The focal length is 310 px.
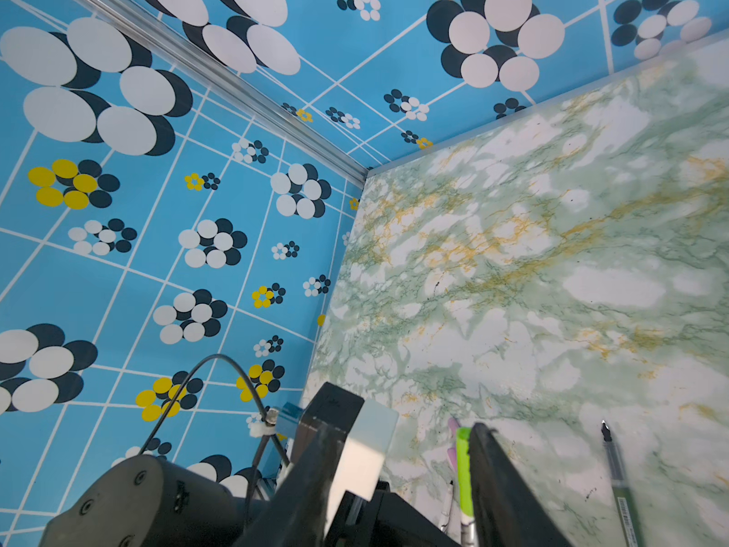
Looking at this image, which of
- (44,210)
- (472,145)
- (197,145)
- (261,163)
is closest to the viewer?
(472,145)

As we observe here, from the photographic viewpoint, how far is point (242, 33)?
1.775ft

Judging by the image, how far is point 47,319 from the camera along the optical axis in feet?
1.790

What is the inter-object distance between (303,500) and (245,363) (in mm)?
700

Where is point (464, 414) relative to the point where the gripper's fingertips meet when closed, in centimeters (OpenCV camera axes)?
(11.5, 11.3, 27.1)

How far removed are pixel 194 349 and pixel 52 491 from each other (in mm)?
260

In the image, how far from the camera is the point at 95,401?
0.580 m

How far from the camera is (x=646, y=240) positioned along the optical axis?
0.263 metres

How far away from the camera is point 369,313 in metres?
0.586

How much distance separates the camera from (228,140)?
675mm

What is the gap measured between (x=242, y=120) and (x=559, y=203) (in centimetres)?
64.7

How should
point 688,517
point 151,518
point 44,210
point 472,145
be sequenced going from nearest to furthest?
point 151,518 < point 688,517 < point 472,145 < point 44,210

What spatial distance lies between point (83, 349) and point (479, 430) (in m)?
0.693

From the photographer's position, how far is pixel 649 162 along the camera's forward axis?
27.9 cm

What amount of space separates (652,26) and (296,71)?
53.1cm

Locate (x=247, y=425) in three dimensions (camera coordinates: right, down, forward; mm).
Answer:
(-250, 312, 715)

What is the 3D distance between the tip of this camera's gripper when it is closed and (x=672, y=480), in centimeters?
27.0

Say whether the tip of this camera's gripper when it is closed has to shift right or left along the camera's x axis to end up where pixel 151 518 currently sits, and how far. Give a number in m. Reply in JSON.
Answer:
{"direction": "left", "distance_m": 0.109}

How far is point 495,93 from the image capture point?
0.458 meters

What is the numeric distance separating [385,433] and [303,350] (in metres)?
0.653

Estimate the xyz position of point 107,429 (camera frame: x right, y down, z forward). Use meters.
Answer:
(-0.437, 0.251, 0.590)

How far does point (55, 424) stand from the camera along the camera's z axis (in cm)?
55.6

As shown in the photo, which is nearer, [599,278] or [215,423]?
[599,278]

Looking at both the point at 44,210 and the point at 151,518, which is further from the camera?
the point at 44,210

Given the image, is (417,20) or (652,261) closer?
(652,261)

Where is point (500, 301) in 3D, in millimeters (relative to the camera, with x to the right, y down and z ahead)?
(175, 33, 371)

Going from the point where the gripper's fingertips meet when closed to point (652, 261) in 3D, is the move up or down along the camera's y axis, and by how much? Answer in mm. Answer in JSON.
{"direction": "up", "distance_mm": 58}
